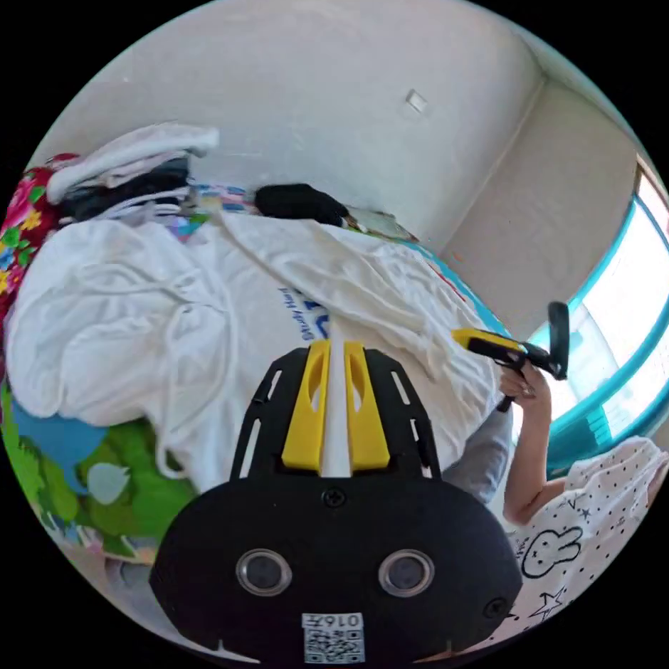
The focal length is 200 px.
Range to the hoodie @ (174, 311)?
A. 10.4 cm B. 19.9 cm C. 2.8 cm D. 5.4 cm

B

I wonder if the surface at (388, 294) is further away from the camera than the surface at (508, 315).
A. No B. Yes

A

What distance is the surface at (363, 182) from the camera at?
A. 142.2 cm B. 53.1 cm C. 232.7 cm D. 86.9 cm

D

